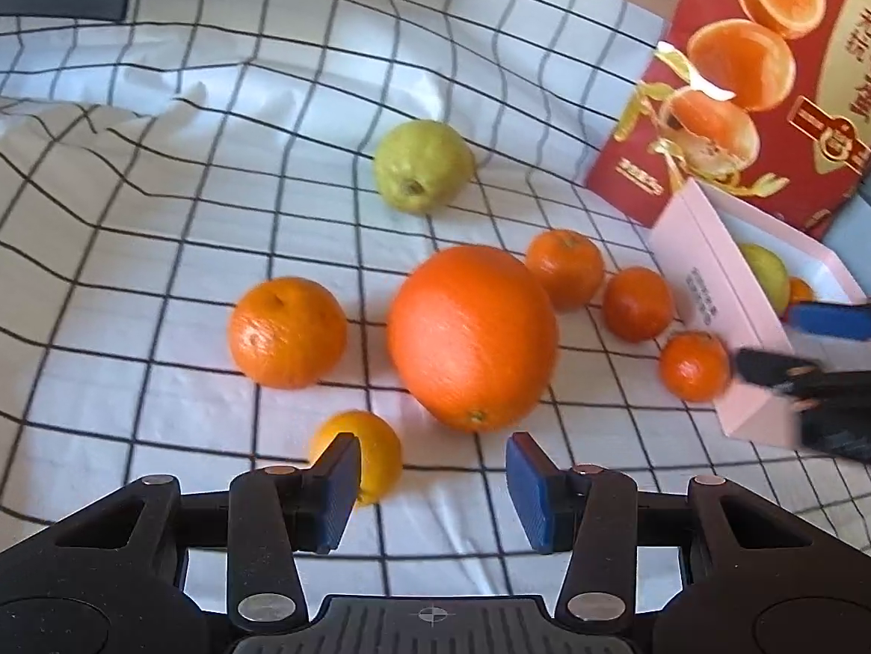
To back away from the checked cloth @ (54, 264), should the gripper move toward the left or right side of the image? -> right
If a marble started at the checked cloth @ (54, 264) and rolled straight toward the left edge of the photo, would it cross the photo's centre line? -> no
